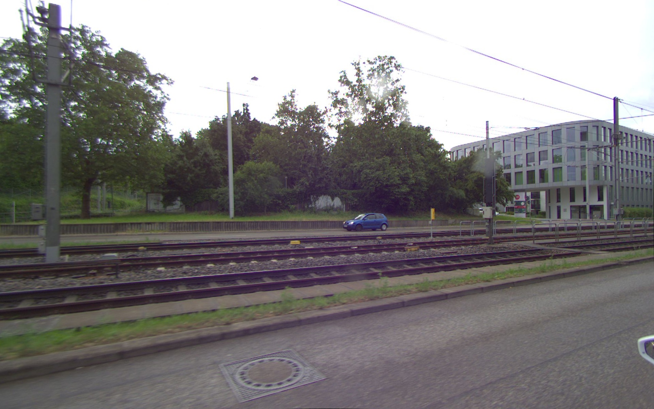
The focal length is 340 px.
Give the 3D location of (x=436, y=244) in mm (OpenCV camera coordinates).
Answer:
(4745, 1591, 14851)

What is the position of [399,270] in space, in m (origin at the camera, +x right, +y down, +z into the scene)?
(1.82, 1.59, 8.76)

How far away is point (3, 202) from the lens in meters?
45.2

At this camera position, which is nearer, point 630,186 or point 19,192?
point 19,192

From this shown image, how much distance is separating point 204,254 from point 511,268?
9.29m

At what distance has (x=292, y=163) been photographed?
4075 centimetres

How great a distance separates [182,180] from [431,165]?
83.7 feet

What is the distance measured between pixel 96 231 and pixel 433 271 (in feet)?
70.2

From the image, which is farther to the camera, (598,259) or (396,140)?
(396,140)

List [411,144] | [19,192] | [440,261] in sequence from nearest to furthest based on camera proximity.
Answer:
[440,261]
[411,144]
[19,192]

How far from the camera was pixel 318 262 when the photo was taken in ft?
32.6

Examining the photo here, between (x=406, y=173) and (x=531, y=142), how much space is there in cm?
4892

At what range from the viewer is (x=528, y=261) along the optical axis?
30.6ft

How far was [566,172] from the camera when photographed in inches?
2517

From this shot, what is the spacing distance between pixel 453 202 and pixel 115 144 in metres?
35.0

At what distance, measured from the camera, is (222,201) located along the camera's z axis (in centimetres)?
3287

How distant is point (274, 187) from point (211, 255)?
22112 mm

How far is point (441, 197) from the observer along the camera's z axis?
129ft

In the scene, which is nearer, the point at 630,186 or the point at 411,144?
the point at 411,144

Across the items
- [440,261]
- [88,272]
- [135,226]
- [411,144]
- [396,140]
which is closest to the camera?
[88,272]

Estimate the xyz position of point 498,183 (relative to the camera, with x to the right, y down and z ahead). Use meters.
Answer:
(19.82, -2.64, 39.36)

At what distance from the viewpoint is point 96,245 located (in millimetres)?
13570

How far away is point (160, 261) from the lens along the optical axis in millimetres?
9458
